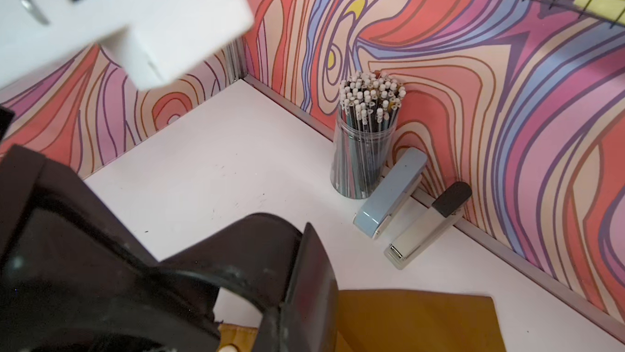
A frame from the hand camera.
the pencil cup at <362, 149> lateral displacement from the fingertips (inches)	right 4
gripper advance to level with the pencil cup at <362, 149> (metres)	0.34
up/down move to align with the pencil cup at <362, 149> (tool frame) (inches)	down 5
